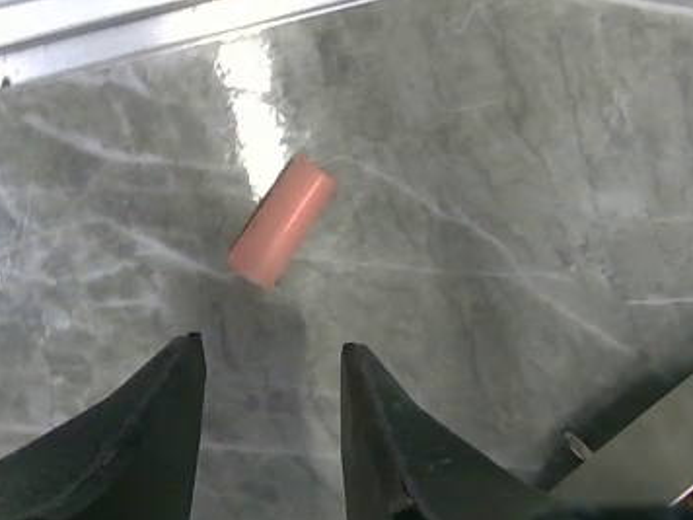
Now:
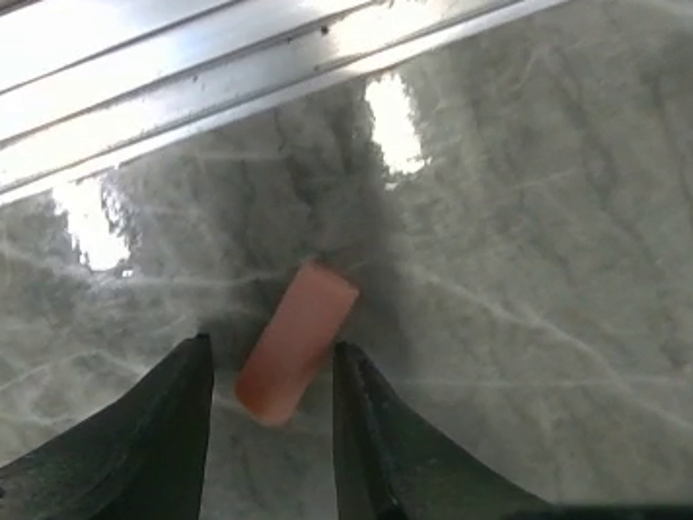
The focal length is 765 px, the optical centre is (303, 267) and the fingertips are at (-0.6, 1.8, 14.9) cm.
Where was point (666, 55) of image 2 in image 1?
[566, 20]
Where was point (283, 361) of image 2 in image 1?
[271, 241]
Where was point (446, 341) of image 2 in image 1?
[393, 231]
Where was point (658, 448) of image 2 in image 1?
[549, 332]
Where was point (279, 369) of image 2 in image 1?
[267, 247]
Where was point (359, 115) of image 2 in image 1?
[340, 40]
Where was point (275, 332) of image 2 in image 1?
[265, 215]
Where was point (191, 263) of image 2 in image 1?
[194, 149]
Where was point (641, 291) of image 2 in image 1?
[541, 202]
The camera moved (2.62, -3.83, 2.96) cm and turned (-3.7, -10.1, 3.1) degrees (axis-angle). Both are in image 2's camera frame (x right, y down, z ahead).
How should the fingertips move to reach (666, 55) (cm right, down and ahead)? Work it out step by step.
Same point in image 1: (566, 20)
Lens distortion: small
Without the rotation = (566, 20) rotated by (3.7, 10.1, -3.1) degrees = (720, -78)
Parallax in y = -78 − 55 = -133 px
Pixels from centre = -78 − 267 = -345 px
Depth = (focal length × move down − pixels from centre × move ahead) ÷ parallax = (765 × (-3.83) − (-345) × 2.96) ÷ (-133) = (-2929.95 − (-1021.2)) ÷ (-133) = -1908.75 ÷ (-133) = 14.4 cm
Right of the camera = (x − centre x) × depth ÷ focal length = (666 − 303) × 14.4 ÷ 765 = 6.8 cm
Down from the camera = (y − centre y) × depth ÷ focal length = (55 − 267) × 14.4 ÷ 765 = -4.0 cm
Offset = (right, down, depth) − fingertips = (6.8, -4.0, 14.4) − (-0.6, 1.8, 14.9) = (7.4, -5.8, -0.5) cm
Between the fingers? no
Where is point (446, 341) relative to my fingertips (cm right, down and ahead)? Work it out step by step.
Same point in image 1: (393, 231)
Lens distortion: small
Without the rotation = (393, 231) rotated by (3.7, 10.1, -3.1) degrees = (531, 170)
Parallax in y = 170 − 341 = -171 px
Pixels from centre = 170 − 267 = -97 px
Depth = (focal length × move down − pixels from centre × move ahead) ÷ parallax = (765 × (-3.83) − (-97) × 2.96) ÷ (-171) = (-2929.95 − (-287.12)) ÷ (-171) = -2642.83 ÷ (-171) = 15.5 cm
Right of the camera = (x − centre x) × depth ÷ focal length = (446 − 303) × 15.5 ÷ 765 = 2.9 cm
Down from the camera = (y − centre y) × depth ÷ focal length = (341 − 267) × 15.5 ÷ 765 = 1.5 cm
Offset = (right, down, depth) − fingertips = (2.9, 1.5, 15.5) − (-0.6, 1.8, 14.9) = (3.5, -0.3, 0.6) cm
Between the fingers? maybe
